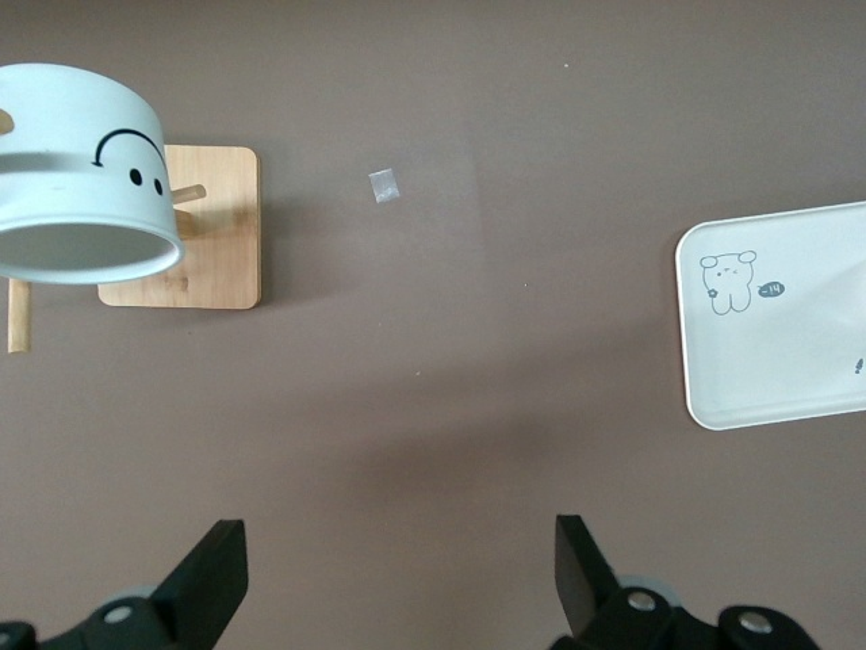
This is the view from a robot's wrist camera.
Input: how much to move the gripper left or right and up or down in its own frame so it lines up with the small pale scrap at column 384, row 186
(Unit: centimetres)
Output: 4.3 cm to the left, then 17.5 cm up.
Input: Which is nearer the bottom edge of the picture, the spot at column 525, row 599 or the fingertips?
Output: The spot at column 525, row 599.
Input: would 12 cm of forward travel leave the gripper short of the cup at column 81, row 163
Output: No.
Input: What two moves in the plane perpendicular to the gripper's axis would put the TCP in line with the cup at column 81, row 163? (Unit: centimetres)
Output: 15.9 cm to the left, then 13.4 cm up.
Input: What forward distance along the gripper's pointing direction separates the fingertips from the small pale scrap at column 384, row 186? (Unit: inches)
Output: 15.0 in.
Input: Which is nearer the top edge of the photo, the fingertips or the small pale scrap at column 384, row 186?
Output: The small pale scrap at column 384, row 186.
